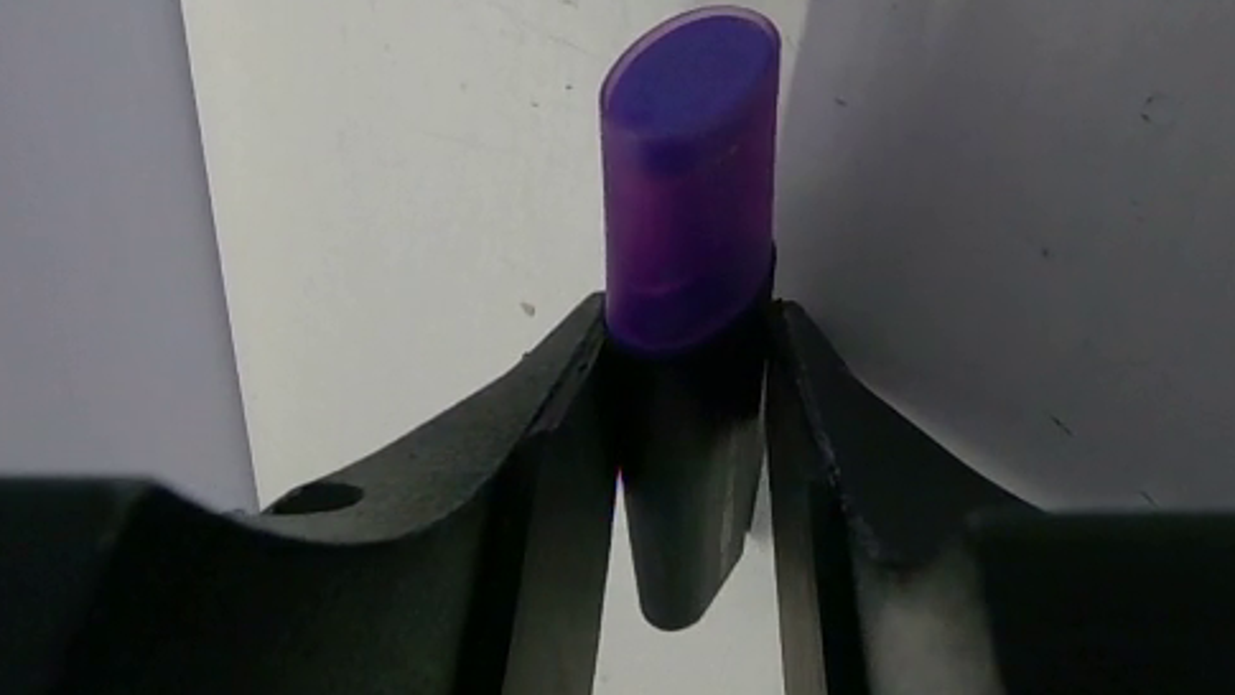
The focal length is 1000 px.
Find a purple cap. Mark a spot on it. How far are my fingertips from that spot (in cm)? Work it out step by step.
Where the fingertips would meet: at (697, 321), depth ≈ 14.9 cm
Purple cap: at (686, 100), depth ≈ 10.2 cm
Forward = object depth − fingertip depth = 10.2 − 14.9 = -4.7 cm
Right of the fingertips ≈ 0.1 cm
Down from the fingertips ≈ -2.8 cm
Distance = √(forward² + right² + down²) = √((-4.7)² + 0.1² + (-2.8)²) = 5.5 cm
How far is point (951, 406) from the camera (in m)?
0.137
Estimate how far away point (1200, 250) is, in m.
0.107
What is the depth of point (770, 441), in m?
0.141
